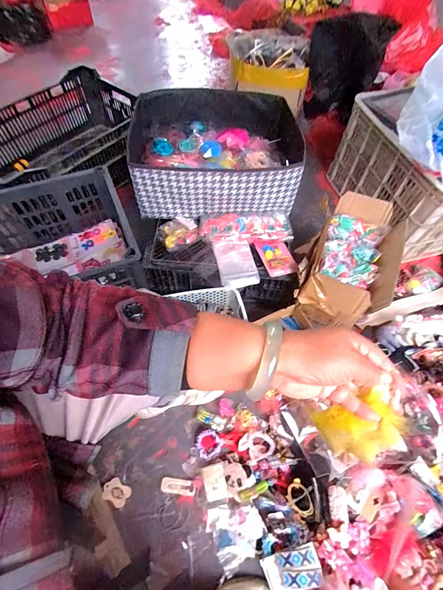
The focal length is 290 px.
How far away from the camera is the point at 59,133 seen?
1283mm

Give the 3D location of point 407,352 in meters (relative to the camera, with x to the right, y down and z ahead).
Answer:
(0.497, 0.154, 0.769)

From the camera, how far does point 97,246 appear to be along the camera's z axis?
34.85 inches

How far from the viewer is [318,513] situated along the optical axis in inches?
22.94

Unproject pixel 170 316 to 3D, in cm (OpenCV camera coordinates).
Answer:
(-4.4, 1.9, 25.1)

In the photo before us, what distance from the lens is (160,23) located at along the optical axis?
197.1cm

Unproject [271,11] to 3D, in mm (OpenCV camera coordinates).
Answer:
(352, -1990, 2021)

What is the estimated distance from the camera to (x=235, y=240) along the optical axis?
74.9 centimetres

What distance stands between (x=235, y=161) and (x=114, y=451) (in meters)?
0.80

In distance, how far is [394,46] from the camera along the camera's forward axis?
109.9cm

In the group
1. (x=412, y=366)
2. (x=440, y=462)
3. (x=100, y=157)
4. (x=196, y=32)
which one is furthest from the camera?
(x=196, y=32)

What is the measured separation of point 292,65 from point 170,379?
1316 mm

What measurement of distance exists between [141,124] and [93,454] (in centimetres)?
90.9

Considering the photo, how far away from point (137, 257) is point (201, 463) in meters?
0.49

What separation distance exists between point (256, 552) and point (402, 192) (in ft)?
3.26

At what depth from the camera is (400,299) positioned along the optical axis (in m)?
0.89

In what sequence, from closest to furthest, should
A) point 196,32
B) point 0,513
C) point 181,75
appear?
point 0,513
point 181,75
point 196,32

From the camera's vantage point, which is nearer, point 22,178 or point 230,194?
point 230,194

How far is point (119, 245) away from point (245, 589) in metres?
0.87

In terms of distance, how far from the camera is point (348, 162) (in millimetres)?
1057

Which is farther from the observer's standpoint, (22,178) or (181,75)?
(181,75)

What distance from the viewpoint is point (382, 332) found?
79.8 centimetres

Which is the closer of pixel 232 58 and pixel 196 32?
pixel 232 58
